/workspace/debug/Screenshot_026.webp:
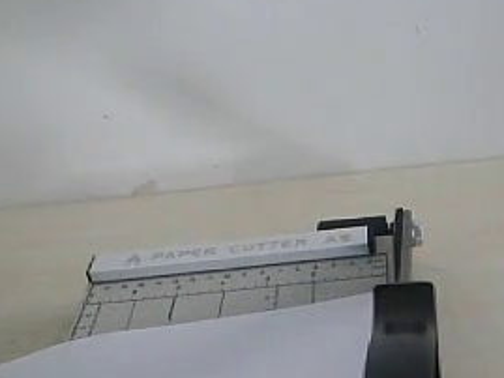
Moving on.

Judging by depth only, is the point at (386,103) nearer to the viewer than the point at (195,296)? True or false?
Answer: False
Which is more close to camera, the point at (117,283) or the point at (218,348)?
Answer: point at (218,348)
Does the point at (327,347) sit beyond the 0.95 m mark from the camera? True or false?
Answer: False
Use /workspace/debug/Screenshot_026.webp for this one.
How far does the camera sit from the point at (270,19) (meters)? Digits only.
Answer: 0.606
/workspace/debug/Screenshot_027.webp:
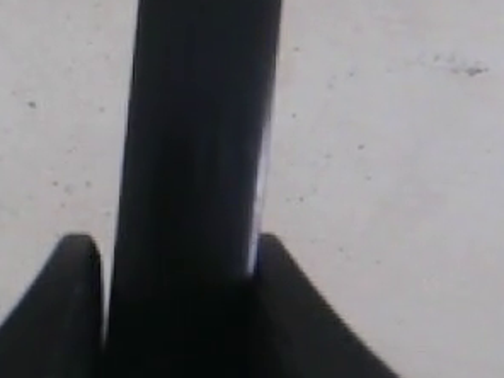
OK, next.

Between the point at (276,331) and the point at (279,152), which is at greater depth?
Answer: point at (279,152)
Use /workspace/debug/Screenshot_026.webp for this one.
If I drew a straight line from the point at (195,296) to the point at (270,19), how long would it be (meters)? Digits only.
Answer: 0.201
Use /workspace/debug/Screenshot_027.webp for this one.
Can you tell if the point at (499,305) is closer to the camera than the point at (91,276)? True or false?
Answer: False
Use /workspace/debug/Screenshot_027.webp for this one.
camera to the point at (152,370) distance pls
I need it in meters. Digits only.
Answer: 0.106
